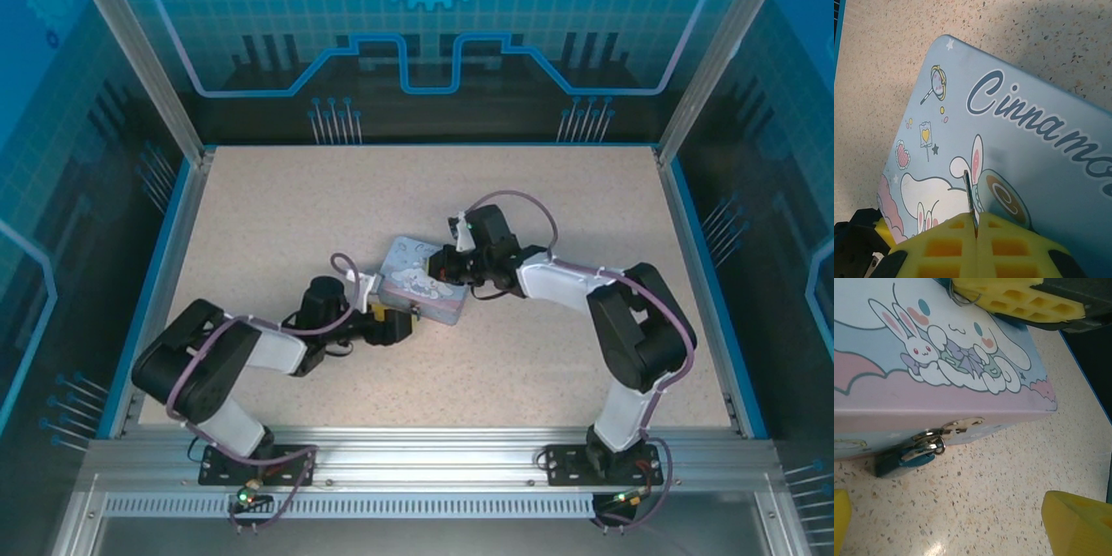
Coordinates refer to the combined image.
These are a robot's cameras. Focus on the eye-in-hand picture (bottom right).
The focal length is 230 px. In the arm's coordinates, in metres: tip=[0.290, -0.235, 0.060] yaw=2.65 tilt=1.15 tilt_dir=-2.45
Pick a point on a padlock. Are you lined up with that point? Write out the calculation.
Padlock: pixel (908, 457)
Where the gripper would land, going straight down: (888, 514)
Offset right in the picture ≈ -0.008 m (measured in the arm's xy plane; from this camera angle, the point appears right of the landing spot)
Offset up in the picture ≈ 0.022 m
Picture right, in the arm's axes = (cos(yaw), sin(yaw)) = (cos(2.65), sin(2.65)) = (-0.882, 0.472)
Picture up, in the arm's axes = (-sin(yaw), cos(yaw)) = (-0.472, -0.882)
Move = offset right × picture right + offset up × picture up = -0.008 × (-0.882, 0.472) + 0.022 × (-0.472, -0.882) = (-0.003, -0.023) m
Goal = tip + move = (0.290, -0.235) + (-0.003, -0.023) = (0.287, -0.258) m
Length of the move = √((-0.003)² + (-0.023)²) = 0.023 m
Lined up (within 0.02 m)? 0.023 ≥ 0.02, so no
